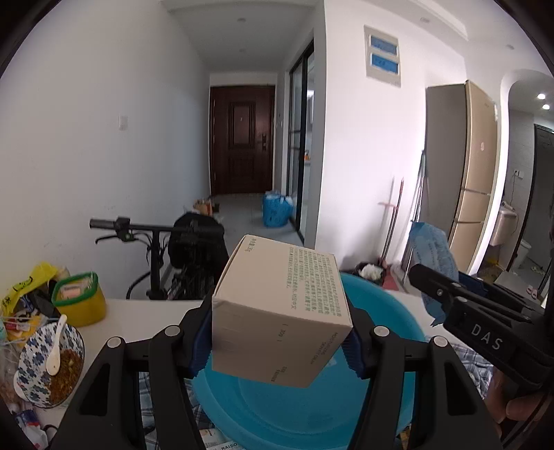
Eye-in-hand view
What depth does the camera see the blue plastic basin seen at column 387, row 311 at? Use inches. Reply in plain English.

Along the camera's viewing axis, the blue plastic basin seen at column 387, row 311 is 12.5 inches out.

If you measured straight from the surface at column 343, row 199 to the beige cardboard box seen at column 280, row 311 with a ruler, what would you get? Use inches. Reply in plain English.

Straight-line distance, the surface at column 343, row 199 to the beige cardboard box seen at column 280, row 311: 61.1 inches.

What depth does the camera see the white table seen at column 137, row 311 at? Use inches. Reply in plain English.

From the viewpoint of this photo, the white table seen at column 137, row 311 is 15.8 inches away.

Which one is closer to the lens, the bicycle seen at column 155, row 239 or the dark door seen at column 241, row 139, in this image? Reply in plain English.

Looking at the bicycle seen at column 155, row 239 and the dark door seen at column 241, row 139, the camera sits closer to the bicycle.

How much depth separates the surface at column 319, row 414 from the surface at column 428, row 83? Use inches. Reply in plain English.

The range offset of the surface at column 428, row 83 beyond the surface at column 319, row 414 is 35.4 inches.

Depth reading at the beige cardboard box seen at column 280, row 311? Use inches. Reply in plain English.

Relative to the camera, the beige cardboard box seen at column 280, row 311 sits at a depth of 2.9 inches.

